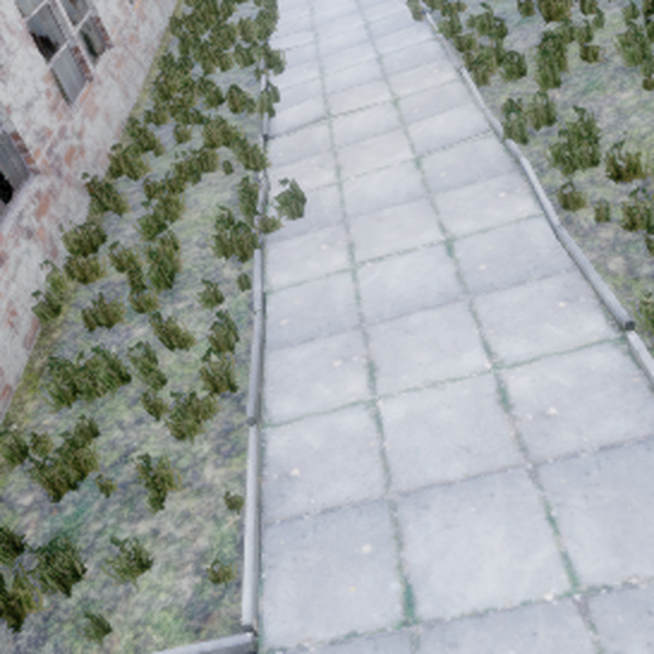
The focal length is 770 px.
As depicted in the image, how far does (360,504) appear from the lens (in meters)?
5.81

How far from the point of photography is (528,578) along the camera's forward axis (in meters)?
5.03

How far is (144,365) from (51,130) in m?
5.05

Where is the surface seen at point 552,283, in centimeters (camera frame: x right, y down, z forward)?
(197, -42, 703)

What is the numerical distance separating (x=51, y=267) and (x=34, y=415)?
2668 mm

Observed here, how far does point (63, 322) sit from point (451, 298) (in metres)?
4.72

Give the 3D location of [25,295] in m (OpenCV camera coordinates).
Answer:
(-3.66, -0.40, 8.94)

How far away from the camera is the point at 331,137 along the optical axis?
426 inches

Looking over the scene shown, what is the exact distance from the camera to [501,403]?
20.2 ft

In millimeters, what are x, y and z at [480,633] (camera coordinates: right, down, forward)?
(872, 1773, 4857)

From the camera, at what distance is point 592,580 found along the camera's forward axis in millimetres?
4909

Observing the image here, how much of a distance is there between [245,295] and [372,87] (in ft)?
16.6

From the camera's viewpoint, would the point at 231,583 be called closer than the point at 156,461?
Yes

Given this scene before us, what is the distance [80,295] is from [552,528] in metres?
6.44

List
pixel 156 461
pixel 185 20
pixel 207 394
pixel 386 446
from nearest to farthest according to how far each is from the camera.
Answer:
1. pixel 386 446
2. pixel 156 461
3. pixel 207 394
4. pixel 185 20

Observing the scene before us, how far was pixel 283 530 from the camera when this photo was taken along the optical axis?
19.1 ft

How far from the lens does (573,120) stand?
9.11m

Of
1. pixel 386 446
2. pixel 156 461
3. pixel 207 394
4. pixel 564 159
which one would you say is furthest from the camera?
pixel 564 159

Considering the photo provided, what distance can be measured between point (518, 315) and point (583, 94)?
4141 millimetres

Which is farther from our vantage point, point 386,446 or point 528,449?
point 386,446

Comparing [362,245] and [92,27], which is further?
[92,27]

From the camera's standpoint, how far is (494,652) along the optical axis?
15.6ft

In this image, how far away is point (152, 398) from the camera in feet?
24.5
